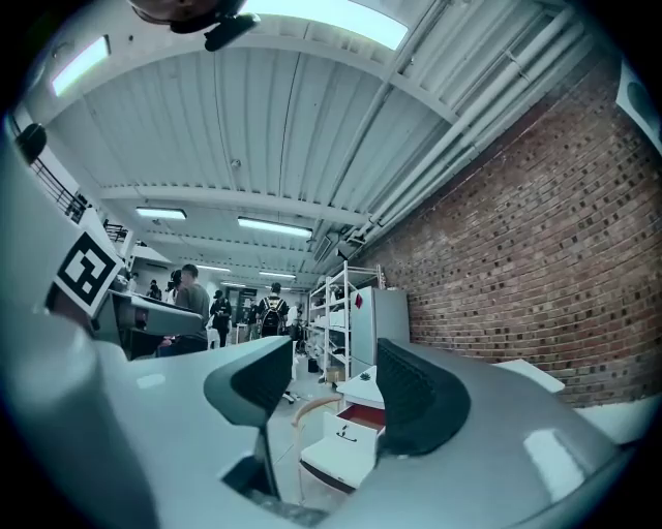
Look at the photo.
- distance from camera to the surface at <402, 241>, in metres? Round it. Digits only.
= 2.0
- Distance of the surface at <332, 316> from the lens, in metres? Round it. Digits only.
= 2.6
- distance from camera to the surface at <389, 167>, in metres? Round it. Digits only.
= 1.6
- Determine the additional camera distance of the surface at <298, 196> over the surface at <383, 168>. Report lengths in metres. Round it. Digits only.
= 0.5
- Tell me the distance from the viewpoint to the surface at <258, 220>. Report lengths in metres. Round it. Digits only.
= 2.1
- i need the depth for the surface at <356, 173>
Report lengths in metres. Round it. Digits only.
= 1.8
